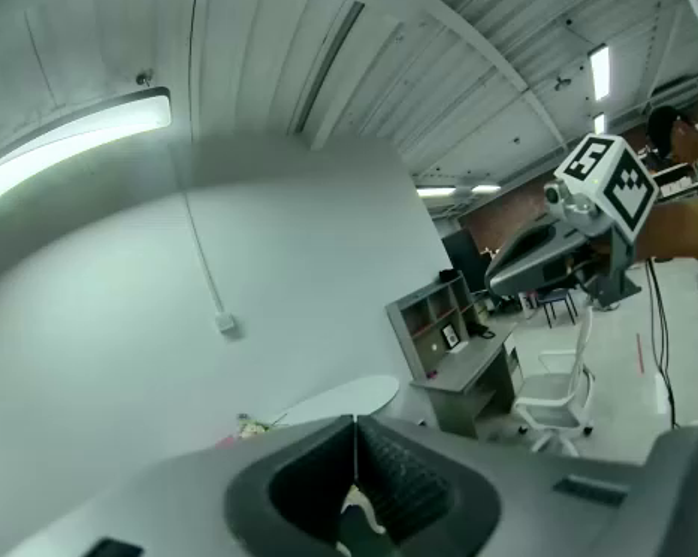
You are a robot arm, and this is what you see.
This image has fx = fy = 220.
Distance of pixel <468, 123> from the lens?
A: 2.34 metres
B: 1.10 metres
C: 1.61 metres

A: 2.34 metres

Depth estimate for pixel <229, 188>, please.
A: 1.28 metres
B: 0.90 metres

A: 1.28 metres

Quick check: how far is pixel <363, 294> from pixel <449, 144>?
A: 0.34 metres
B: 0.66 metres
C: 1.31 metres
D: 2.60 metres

D: 2.60 metres

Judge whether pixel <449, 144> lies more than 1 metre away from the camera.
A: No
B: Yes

B: Yes

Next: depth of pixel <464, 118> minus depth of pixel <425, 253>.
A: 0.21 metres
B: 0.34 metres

B: 0.34 metres

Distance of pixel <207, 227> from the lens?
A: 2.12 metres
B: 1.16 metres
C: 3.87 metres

B: 1.16 metres

